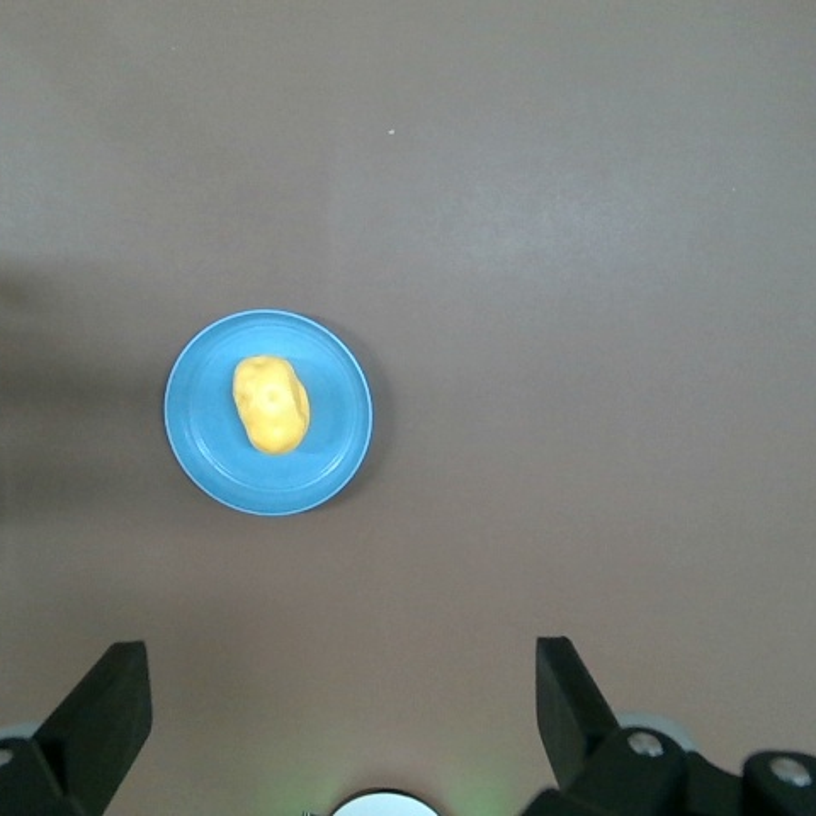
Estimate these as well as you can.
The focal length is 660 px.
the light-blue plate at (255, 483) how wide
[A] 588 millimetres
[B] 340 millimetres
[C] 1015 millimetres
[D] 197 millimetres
D
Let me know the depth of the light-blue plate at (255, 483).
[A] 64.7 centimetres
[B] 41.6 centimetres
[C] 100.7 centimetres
A
